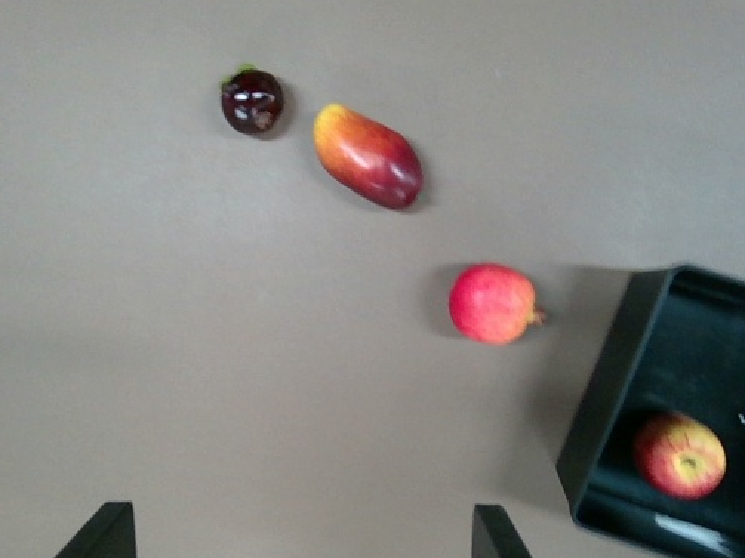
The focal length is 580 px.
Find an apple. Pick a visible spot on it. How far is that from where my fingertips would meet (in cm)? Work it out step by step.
Where the fingertips would meet: pixel (303, 534), depth ≈ 16.4 cm
Apple: pixel (679, 452), depth ≈ 51.0 cm
Ahead = object depth − fingertip depth = 51.0 − 16.4 = 34.6 cm
Right of the fingertips ≈ 31.4 cm
Down from the fingertips ≈ 5.9 cm
Straight-line distance = √(ahead² + right² + down²) = √(34.6² + 31.4² + 5.9²) = 47.1 cm
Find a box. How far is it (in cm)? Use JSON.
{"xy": [708, 347], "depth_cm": 55.8}
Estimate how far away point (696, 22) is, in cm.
52.1
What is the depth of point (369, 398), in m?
0.609
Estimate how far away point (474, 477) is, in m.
0.607
